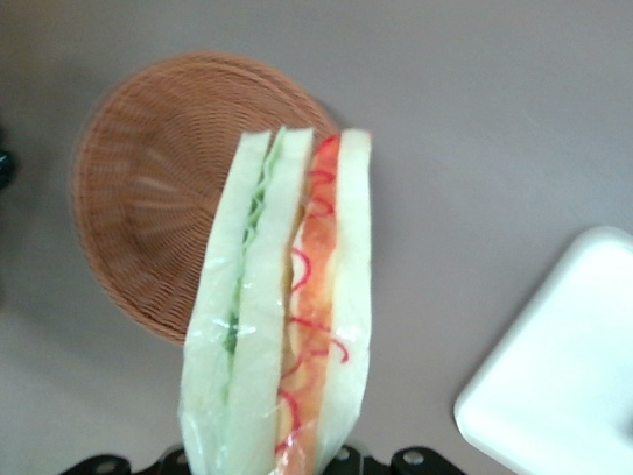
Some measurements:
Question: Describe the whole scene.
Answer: A sandwich in clear wrapping is in front of the camera, partly covering a round brown woven basket. A white object with rounded corners lies to the right on a plain grey surface. Dark parts, probably of the gripper, show along the bottom edge.

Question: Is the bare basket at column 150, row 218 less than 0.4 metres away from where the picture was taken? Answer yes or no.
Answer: No.

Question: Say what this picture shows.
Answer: A clear-wrapped sandwich is seen over a grey surface with a round brown basket and a white rounded-corner object.

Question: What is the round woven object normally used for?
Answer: Holding or serving items such as bread

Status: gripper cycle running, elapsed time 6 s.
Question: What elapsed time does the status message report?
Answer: 6 s

